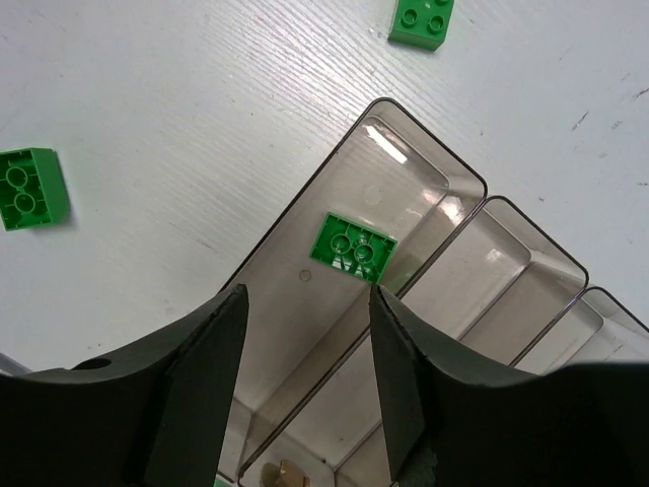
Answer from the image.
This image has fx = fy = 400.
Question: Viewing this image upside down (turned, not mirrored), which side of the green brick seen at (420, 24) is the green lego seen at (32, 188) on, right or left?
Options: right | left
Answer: right

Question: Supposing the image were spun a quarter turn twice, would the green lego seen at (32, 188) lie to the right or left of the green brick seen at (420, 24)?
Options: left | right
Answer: right

